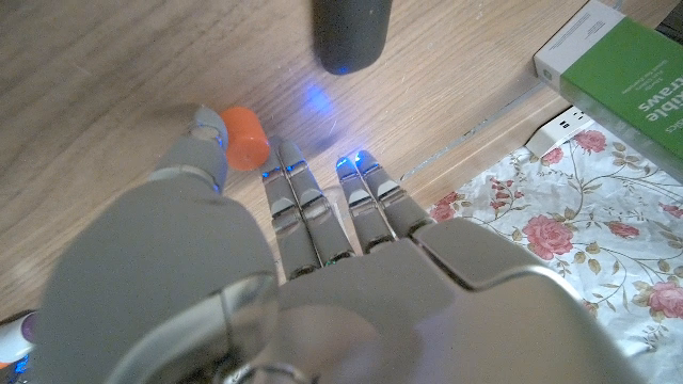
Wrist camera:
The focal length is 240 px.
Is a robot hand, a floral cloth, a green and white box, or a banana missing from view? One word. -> Banana
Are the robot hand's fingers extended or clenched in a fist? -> Extended
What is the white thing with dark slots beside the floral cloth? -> A power outlet strip
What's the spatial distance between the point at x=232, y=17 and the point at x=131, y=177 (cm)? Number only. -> 10.4
